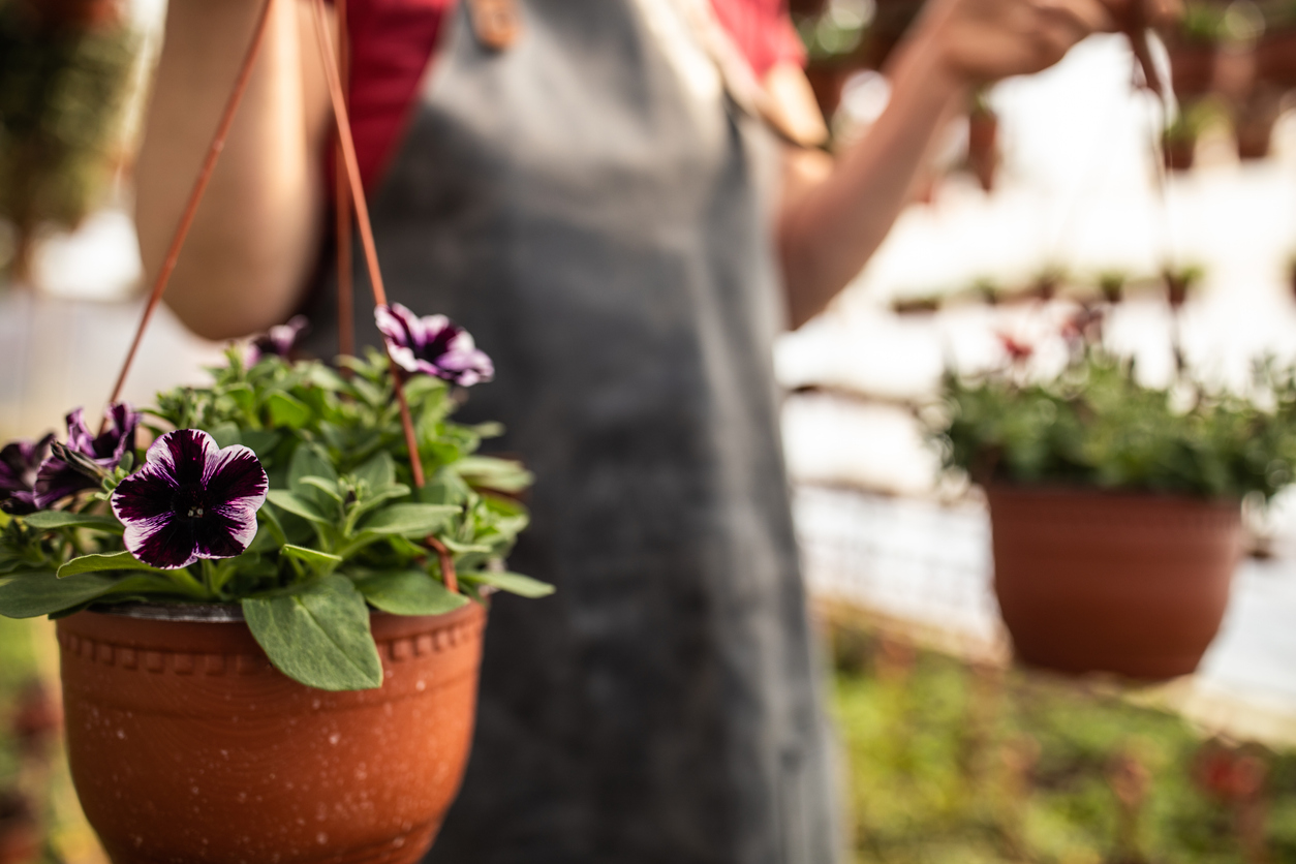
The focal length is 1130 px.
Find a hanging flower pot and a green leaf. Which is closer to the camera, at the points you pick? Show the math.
Hanging flower pot: at (1112, 577), depth ≈ 98.9 cm
Green leaf: at (317, 635), depth ≈ 45.9 cm
Comparison: 45.9 < 98.9
Closer: green leaf
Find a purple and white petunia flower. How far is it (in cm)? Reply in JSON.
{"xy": [190, 500], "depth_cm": 43.5}
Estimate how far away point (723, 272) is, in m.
1.065
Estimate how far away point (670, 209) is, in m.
1.020
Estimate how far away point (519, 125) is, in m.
0.932
